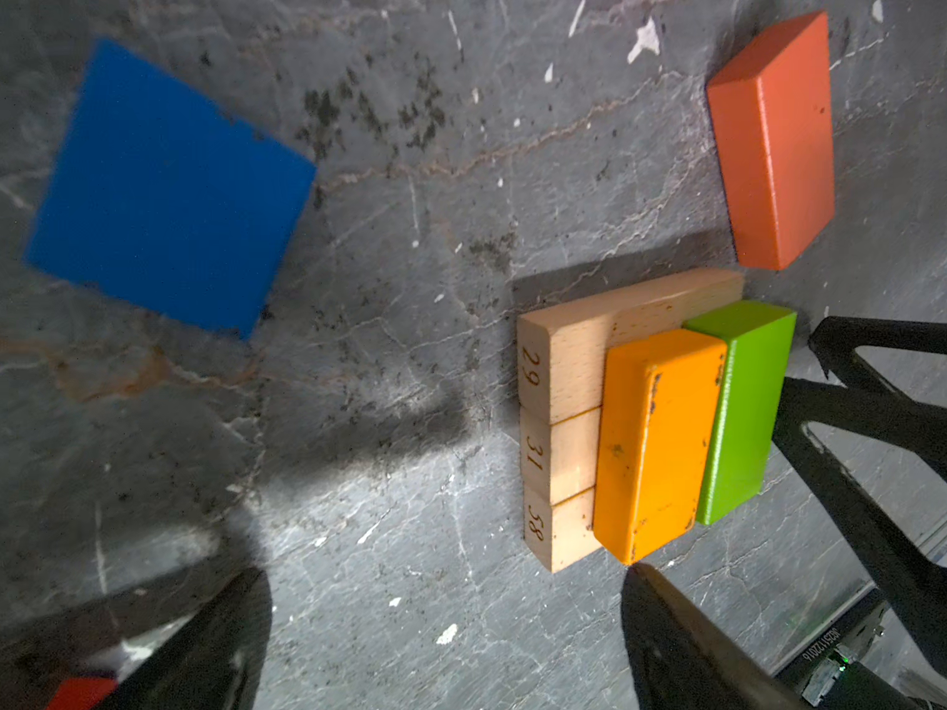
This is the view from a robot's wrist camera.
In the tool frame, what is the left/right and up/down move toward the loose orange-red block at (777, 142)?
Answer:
3.7 in to the right and 3.3 in up
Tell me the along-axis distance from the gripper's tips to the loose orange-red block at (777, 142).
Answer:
2.6 in
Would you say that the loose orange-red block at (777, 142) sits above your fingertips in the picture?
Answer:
yes
